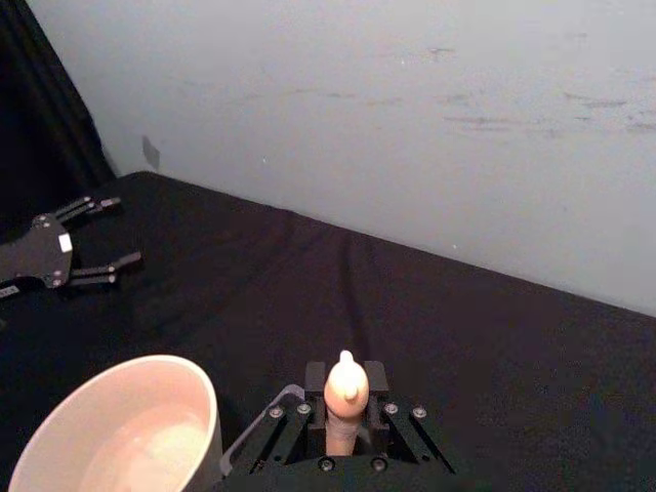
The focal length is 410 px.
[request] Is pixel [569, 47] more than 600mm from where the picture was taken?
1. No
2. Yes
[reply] 1. No
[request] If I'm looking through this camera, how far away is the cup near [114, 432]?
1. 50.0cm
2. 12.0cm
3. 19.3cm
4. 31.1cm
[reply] 4. 31.1cm
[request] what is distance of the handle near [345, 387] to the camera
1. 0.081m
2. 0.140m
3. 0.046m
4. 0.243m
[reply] 2. 0.140m
